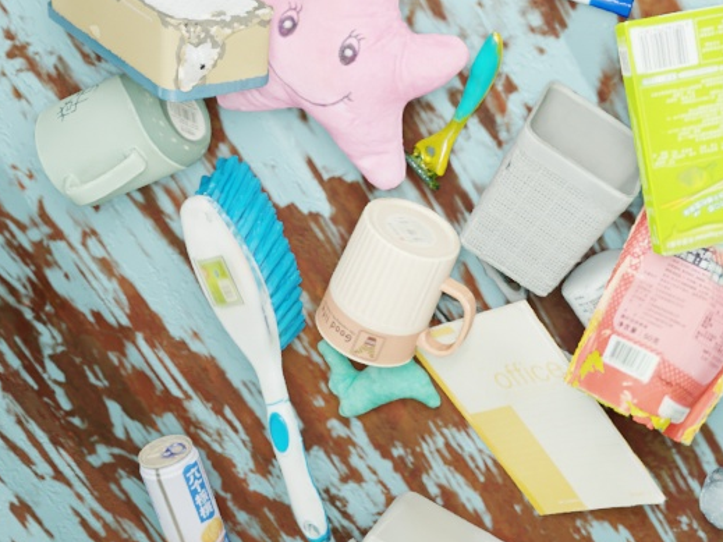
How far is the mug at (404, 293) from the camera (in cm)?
98.4
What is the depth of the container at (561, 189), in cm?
91.4
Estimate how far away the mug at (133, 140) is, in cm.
95.2
